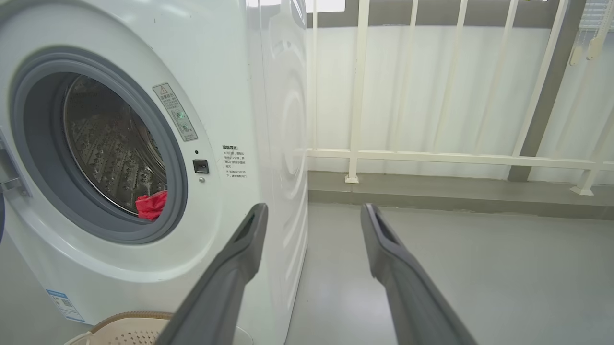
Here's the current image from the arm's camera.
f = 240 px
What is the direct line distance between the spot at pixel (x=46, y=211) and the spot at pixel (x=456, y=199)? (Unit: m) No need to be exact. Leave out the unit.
1.30
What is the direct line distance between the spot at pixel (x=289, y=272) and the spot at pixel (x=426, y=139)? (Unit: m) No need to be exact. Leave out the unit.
0.91
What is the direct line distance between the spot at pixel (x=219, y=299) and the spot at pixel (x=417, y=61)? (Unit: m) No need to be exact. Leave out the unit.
1.17
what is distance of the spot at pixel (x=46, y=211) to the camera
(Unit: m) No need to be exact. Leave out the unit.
0.43
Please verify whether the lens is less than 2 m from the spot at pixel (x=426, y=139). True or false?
True
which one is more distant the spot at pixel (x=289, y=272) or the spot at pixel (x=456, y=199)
spot at pixel (x=456, y=199)
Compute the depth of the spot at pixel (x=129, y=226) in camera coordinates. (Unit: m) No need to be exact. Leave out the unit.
0.46
